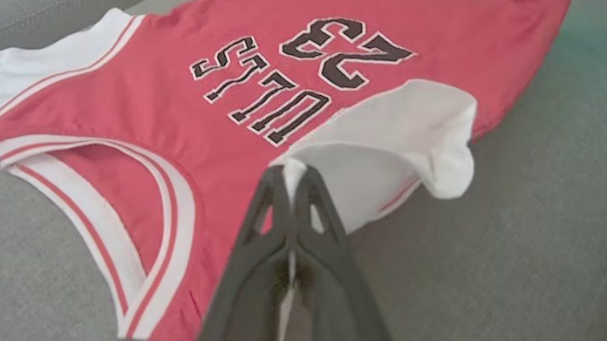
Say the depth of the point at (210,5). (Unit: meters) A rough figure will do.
0.41 m

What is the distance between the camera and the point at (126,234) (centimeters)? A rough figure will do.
24 cm

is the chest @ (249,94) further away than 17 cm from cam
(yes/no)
yes

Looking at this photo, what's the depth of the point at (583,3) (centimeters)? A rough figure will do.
43 cm

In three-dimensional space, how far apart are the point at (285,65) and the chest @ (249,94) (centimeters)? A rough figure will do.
4 cm

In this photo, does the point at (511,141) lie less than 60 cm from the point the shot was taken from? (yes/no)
yes

